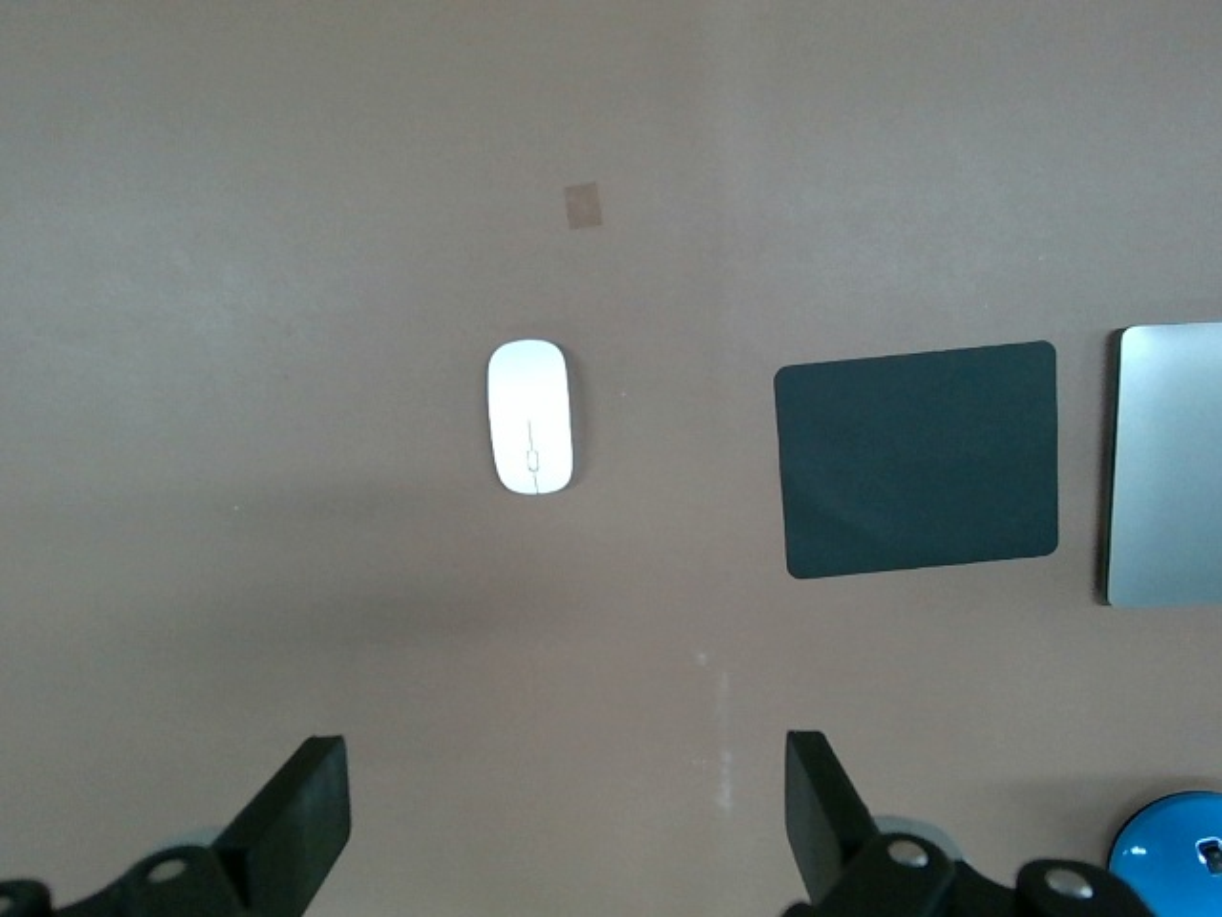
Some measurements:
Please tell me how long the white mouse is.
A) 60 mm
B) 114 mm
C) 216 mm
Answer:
B) 114 mm
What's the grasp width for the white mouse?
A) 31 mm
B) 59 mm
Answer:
B) 59 mm
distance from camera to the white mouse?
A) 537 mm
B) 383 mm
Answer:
A) 537 mm
